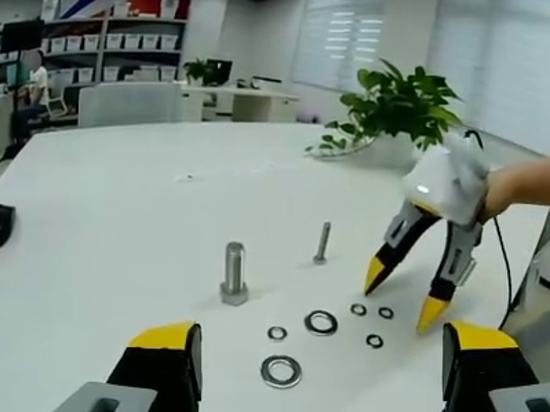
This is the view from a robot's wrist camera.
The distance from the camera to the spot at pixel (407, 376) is 22.3cm.
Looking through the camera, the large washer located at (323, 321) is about 29.0cm away.
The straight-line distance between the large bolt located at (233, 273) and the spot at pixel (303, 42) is 445.4cm.
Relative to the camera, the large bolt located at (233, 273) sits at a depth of 29.0cm.
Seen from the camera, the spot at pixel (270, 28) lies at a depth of 464.1cm.
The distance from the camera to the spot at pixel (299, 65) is 402.7cm.
